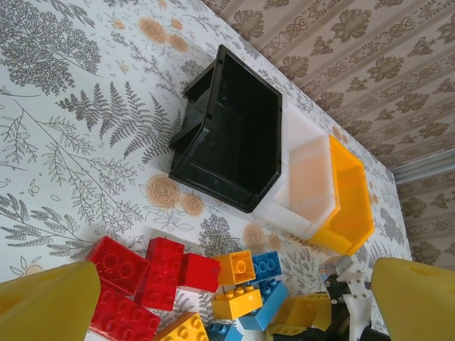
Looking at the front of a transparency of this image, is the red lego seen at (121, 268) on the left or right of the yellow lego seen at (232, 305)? Left
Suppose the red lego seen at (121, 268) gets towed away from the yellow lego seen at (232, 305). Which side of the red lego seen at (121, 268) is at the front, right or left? Left
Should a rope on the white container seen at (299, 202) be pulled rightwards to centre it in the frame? No
